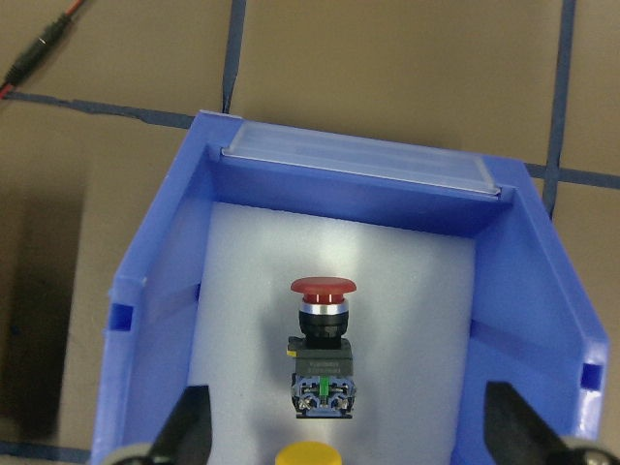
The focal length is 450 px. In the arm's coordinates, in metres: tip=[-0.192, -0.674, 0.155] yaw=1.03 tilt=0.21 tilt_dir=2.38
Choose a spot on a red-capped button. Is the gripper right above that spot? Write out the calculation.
Red-capped button: pixel (322, 339)
Spot straight below the gripper: (327, 352)
Error right in the image ≈ -0.003 m
Error up in the image ≈ 0.007 m
Image right, in the arm's axes = (cos(yaw), sin(yaw)) = (cos(1.03), sin(1.03)) = (0.515, 0.857)
Image up, in the arm's axes = (-sin(yaw), cos(yaw)) = (-0.857, 0.515)
Move = error right · image right + error up · image up = -0.003 · (0.515, 0.857) + 0.007 · (-0.857, 0.515) = (-0.008, 0.001) m
Goal = tip + move = (-0.192, -0.674) + (-0.008, 0.001) = (-0.200, -0.673) m
Distance to move = √((-0.008)² + 0.001²) = 0.008 m
Lined up (within 0.02 m)? 0.008 < 0.02, so yes
